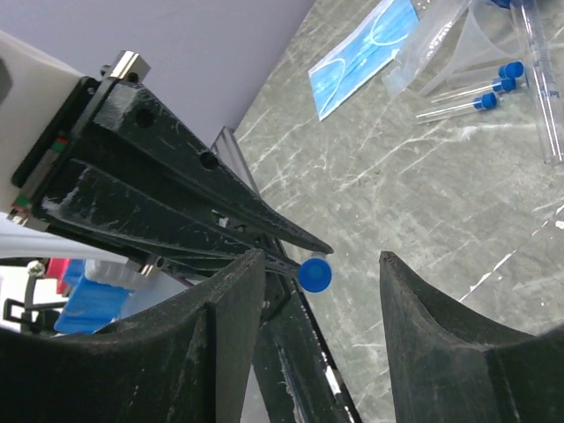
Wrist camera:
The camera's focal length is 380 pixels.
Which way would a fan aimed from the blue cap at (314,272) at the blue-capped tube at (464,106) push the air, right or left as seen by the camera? right
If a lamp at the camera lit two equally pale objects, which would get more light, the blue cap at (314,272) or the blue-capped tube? the blue cap
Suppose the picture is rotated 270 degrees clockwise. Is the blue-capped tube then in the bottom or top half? top
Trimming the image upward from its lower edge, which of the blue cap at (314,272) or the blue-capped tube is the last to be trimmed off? the blue-capped tube
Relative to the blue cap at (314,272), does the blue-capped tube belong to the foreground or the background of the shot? the background
